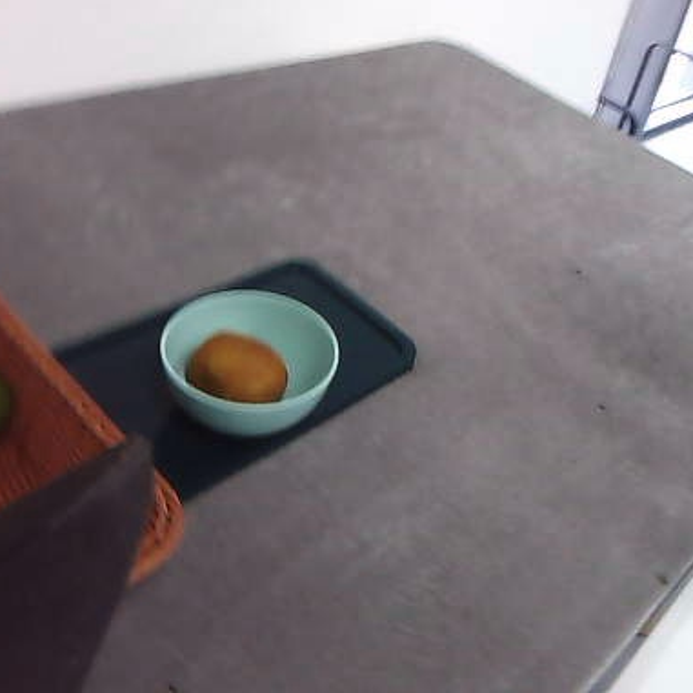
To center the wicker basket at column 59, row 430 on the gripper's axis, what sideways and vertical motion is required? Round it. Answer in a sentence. It's 24 cm left and 20 cm down in the gripper's frame.
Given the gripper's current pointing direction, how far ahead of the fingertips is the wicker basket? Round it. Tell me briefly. The wicker basket: 32 cm.
